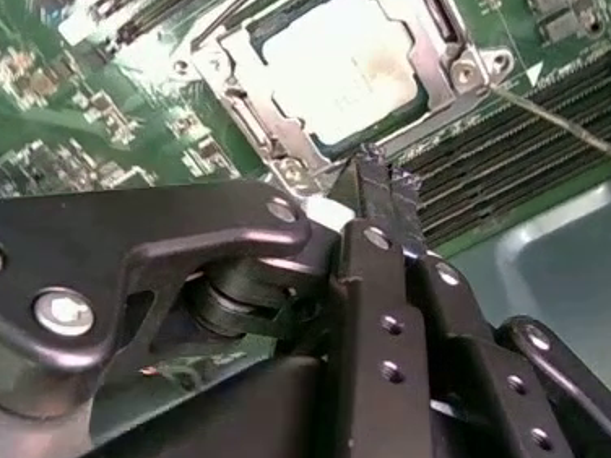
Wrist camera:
Depth-wise, of the point at (314, 272) and the chip at (342, 57), the nearer is the point at (314, 272).
From the camera's viewpoint, the closer of the thin metal socket lever at (561, 120) and the point at (281, 319) is the point at (281, 319).
The image puts the point at (147, 163) at a depth of 242 mm.
The range from the camera to the point at (125, 231) is 88 mm.
The nearer to the camera, of the point at (65, 273) and the point at (480, 52), is the point at (65, 273).
Measured in 3D, the distance from the chip at (342, 57) to the thin metal socket lever at (561, 120) is 83 mm.
A straight line from the point at (147, 163) to the point at (241, 137) would be 37 mm long.
Measured from the camera, the point at (241, 137) is 236 mm away.
